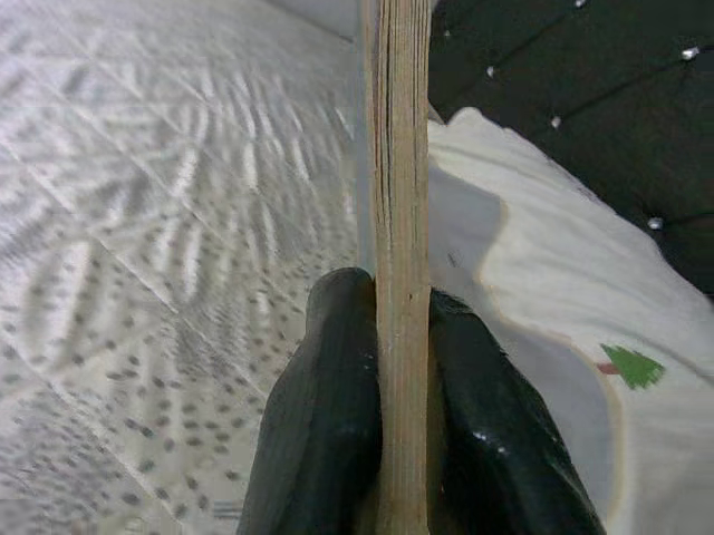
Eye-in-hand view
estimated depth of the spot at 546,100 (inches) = 33.6
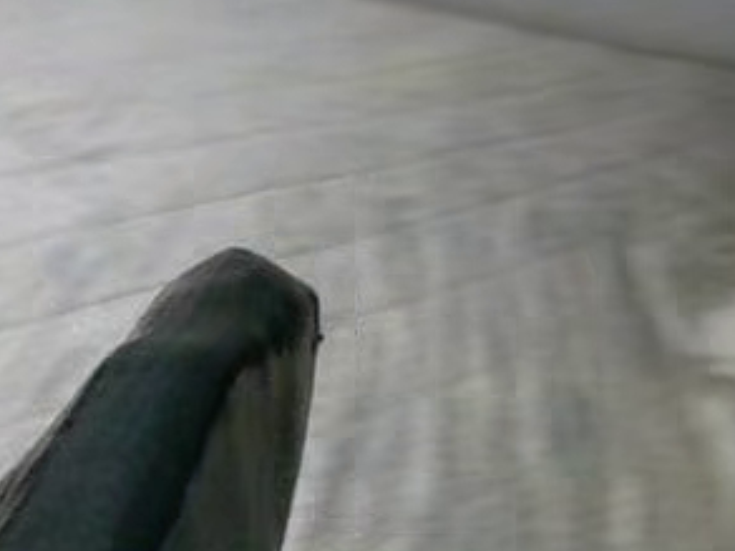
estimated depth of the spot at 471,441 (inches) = 27.6
